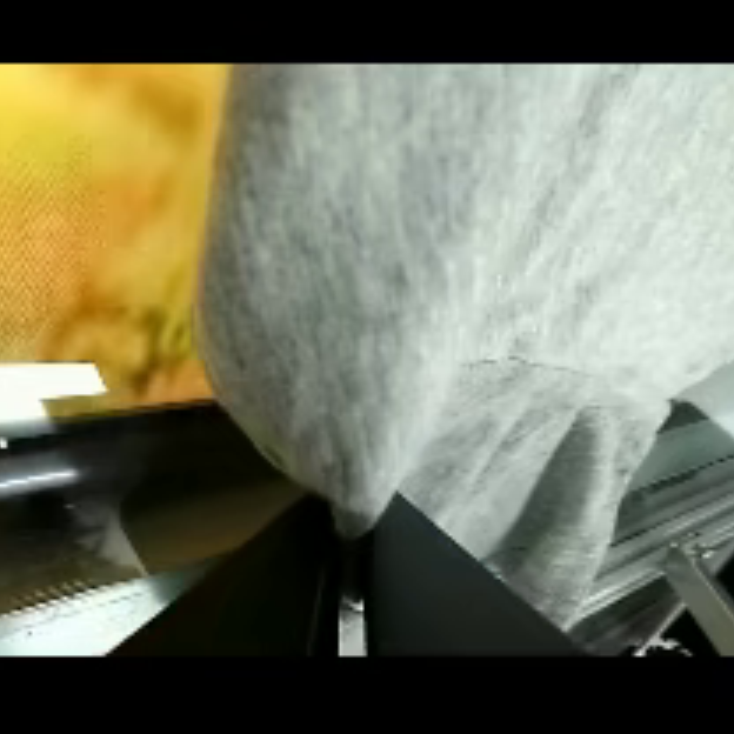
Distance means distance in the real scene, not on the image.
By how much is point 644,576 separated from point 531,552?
0.180m

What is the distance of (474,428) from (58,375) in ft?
0.368

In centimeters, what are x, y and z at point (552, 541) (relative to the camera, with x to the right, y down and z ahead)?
(6.4, 6.1, 29.6)

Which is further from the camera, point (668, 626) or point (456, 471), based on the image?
point (668, 626)

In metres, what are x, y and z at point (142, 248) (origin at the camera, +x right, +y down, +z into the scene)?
(-0.038, -0.020, 0.145)

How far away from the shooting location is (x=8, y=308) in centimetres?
13.6

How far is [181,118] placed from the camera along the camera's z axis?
0.435 feet

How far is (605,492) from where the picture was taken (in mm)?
284

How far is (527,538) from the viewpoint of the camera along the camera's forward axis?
0.977 ft

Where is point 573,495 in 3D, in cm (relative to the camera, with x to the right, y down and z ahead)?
(6.9, 4.3, 28.5)

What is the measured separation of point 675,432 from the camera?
1.210ft

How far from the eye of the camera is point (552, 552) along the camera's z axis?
0.974 ft

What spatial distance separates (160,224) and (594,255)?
115mm

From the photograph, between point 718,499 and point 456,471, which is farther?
point 718,499

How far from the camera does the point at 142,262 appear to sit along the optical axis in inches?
5.78

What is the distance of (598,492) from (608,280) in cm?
8.6

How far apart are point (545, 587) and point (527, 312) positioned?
13.2cm

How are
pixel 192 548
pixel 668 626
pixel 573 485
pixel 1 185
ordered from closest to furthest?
pixel 1 185 → pixel 192 548 → pixel 573 485 → pixel 668 626

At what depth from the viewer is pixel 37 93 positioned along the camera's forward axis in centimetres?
11.6

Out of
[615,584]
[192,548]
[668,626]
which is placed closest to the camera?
[192,548]

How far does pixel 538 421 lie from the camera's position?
0.807 ft

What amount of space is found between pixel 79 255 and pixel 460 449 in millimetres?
122

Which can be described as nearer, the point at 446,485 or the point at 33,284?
the point at 33,284
